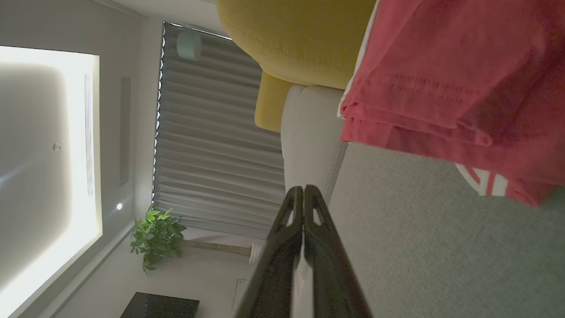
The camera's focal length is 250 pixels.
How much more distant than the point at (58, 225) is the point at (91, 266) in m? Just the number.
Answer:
0.56
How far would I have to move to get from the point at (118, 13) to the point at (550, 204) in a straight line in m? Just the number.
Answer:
3.75
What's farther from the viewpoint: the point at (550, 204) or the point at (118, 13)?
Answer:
point at (118, 13)
